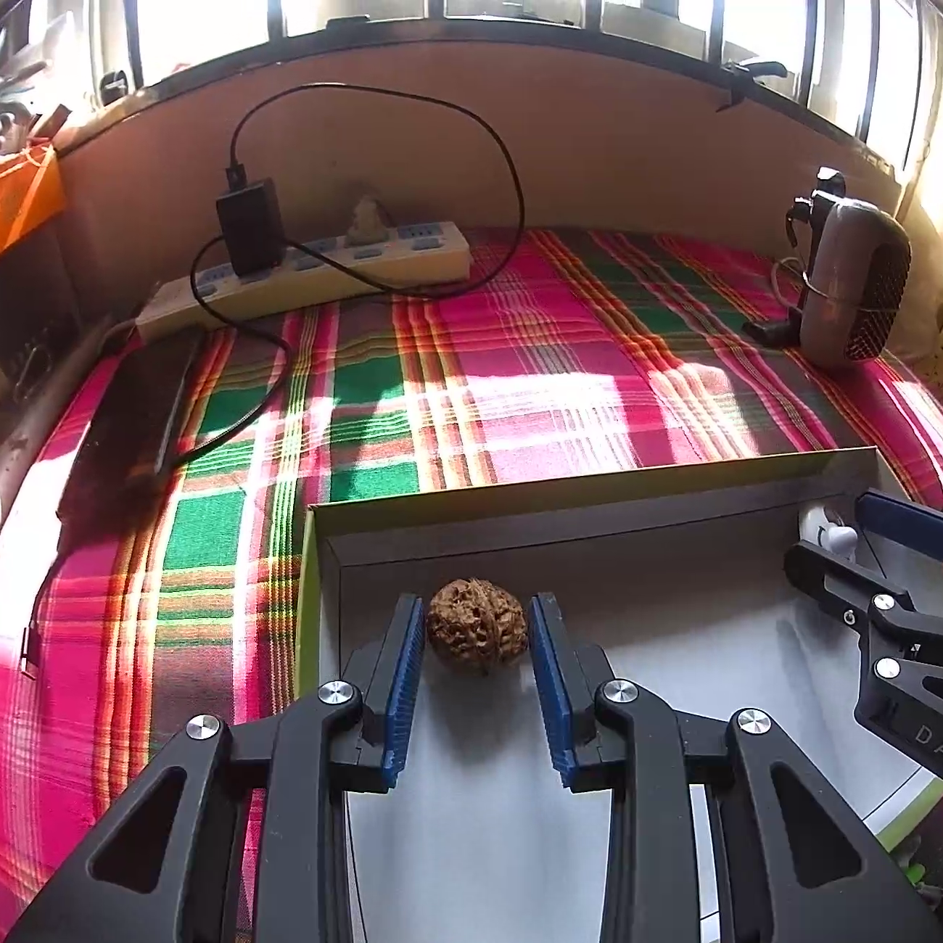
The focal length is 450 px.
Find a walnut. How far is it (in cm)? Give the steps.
Location: (476, 627)
Opposite edges: (433, 647), (517, 601)
Size in pixels = √((517 − 433)² + (647 − 601)²) = 96 px
Actual size ≈ 2.7 cm
Depth = focal length × actual size ÷ size in pixels = 450 × 2.7 ÷ 96 = 12.7 cm
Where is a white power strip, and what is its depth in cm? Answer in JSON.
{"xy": [428, 253], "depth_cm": 27.4}
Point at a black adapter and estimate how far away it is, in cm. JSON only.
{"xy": [246, 211], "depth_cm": 23.4}
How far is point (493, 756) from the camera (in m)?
0.113
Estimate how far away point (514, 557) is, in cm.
15.4
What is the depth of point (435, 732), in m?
0.118
